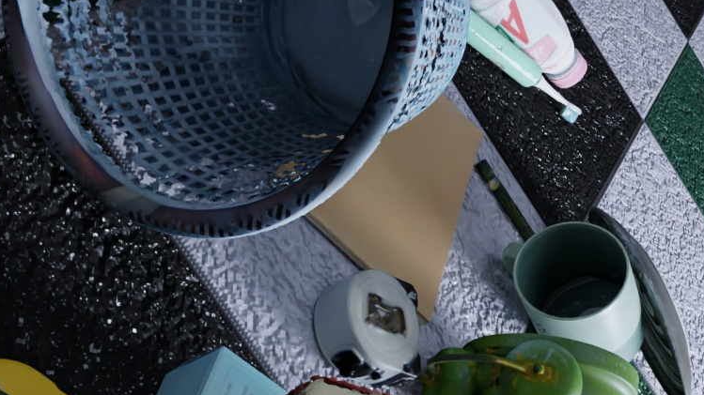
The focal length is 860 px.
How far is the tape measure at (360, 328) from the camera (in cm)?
52.5
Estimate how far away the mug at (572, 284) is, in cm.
66.0
